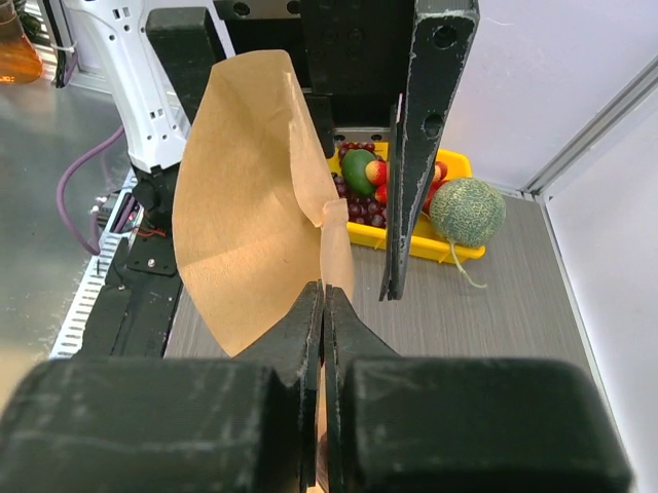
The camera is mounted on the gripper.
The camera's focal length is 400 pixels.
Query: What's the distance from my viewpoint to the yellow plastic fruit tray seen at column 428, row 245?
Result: About 685 millimeters from the camera.
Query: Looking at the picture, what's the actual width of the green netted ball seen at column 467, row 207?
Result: Something like 115 millimeters.
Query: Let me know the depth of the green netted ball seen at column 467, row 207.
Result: It's roughly 622 millimeters from the lens.
